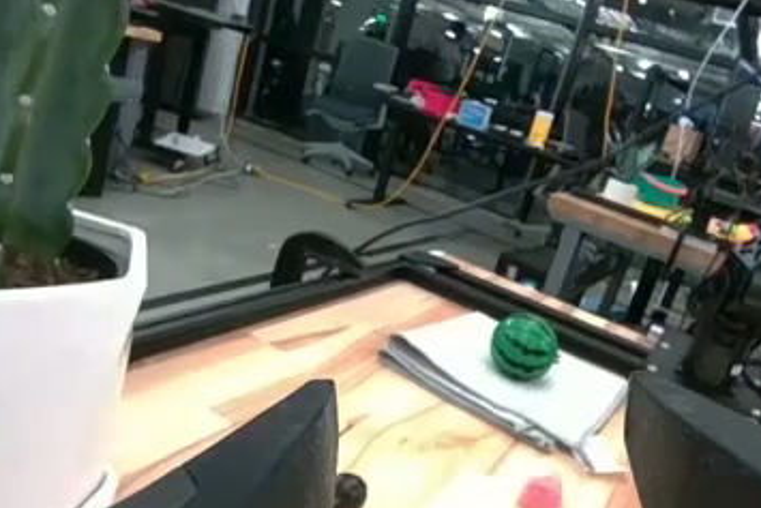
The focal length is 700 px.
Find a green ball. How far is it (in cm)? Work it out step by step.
Location: (524, 350)
Endpoints: (491, 347), (558, 347)
Span in the image = 558 - 491 = 67 px
Physical span ≈ 5.9 cm
Distance from the camera = focal length × physical span / span in the image = 700 × 5.9 / 67 = 61.6 cm
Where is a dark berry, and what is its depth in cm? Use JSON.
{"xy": [352, 491], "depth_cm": 39.1}
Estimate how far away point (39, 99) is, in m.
0.244
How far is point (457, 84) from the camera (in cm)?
464.9
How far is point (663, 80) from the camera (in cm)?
402.2
